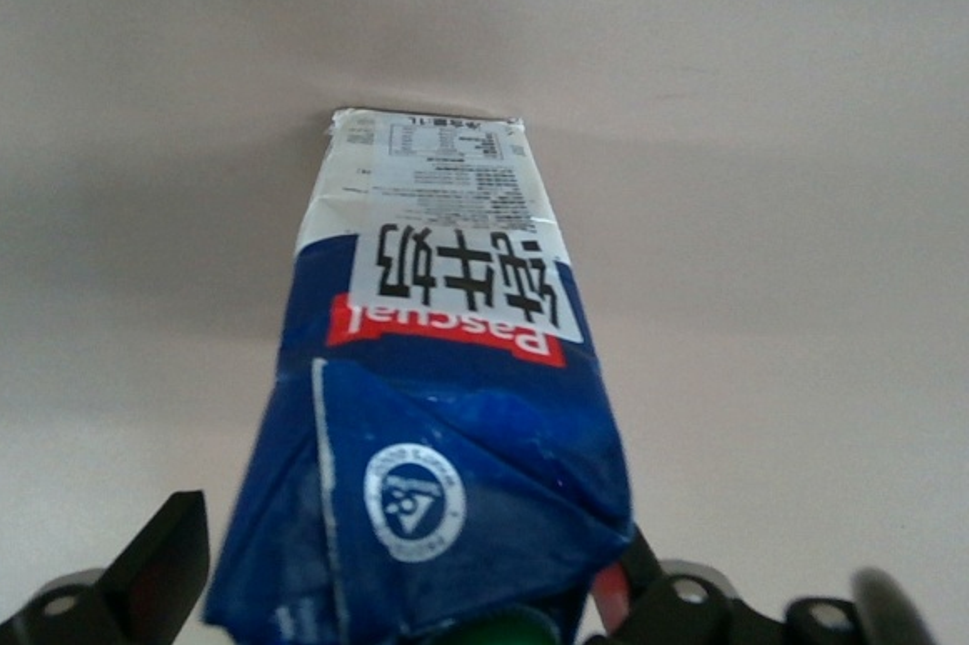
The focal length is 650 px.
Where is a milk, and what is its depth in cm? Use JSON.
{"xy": [436, 412], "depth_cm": 11.5}
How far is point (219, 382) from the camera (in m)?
0.32
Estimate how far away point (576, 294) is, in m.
0.15
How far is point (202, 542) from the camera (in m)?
0.14
